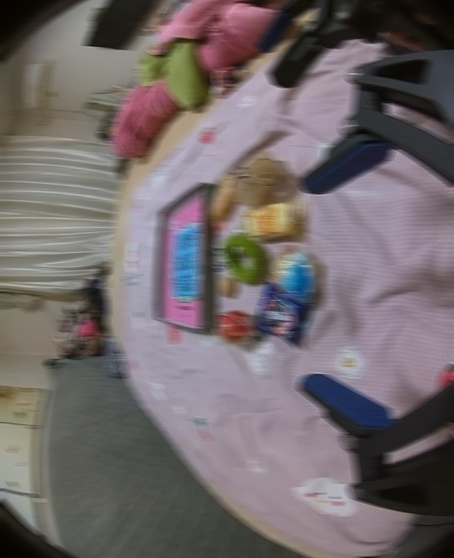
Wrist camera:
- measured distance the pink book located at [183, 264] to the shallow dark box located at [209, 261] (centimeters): 12.4
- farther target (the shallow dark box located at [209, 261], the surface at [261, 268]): shallow dark box located at [209, 261]
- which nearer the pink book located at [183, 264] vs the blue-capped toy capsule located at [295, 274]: blue-capped toy capsule
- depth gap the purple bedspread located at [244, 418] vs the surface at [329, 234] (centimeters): 9.4
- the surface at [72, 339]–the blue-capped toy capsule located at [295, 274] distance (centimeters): 217.2
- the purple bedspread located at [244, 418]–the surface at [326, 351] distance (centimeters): 20.1
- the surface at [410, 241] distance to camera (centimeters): 15.6
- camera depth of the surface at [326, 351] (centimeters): 22.5
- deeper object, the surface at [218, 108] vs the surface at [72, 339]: surface at [72, 339]
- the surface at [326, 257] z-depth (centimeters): 22.8
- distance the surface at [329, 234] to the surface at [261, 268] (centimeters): 10.7
